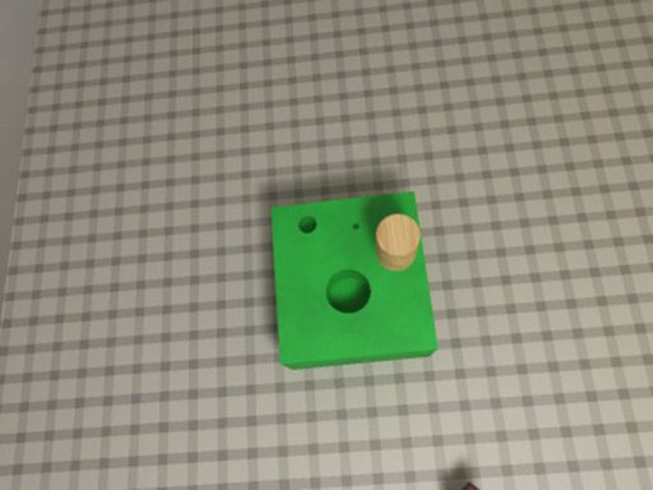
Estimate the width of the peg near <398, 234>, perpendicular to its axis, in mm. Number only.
35
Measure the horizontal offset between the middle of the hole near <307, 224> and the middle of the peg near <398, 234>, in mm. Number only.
84
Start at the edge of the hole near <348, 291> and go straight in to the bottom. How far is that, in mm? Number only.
34
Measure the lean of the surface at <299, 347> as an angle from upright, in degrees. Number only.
90
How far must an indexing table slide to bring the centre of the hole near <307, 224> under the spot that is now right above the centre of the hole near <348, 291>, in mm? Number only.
73
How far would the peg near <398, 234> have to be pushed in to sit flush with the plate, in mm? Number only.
48
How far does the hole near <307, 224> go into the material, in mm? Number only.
17
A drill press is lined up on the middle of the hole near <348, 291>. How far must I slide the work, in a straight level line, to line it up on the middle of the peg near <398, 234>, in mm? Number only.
55
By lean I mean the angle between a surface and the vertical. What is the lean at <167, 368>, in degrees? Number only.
90
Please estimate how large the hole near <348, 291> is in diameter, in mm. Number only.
40
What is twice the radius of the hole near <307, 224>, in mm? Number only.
17
